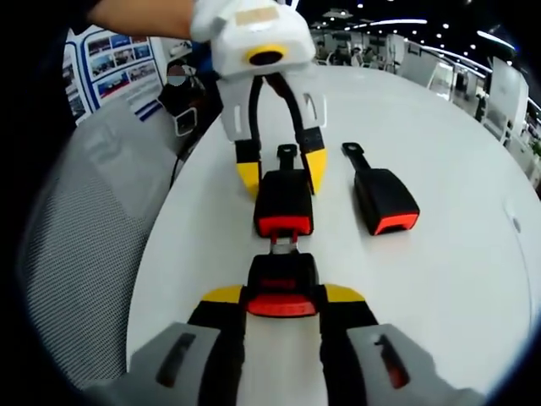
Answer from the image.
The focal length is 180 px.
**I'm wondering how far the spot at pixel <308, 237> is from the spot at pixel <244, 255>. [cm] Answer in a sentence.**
The vector from the spot at pixel <244, 255> to the spot at pixel <308, 237> has a length of 6.0 centimeters.

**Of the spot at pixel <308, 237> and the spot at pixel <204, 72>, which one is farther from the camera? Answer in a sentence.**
Of the spot at pixel <204, 72> and the spot at pixel <308, 237>, the one with the larger depth is the spot at pixel <204, 72>.

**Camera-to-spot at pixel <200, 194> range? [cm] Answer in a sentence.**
The spot at pixel <200, 194> lies at roughly 22.0 centimeters from the camera.

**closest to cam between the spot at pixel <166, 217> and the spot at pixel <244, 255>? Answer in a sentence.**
Between the spot at pixel <244, 255> and the spot at pixel <166, 217>, the nearer to the camera turns out to be the spot at pixel <244, 255>.

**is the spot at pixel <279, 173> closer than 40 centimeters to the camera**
Yes.

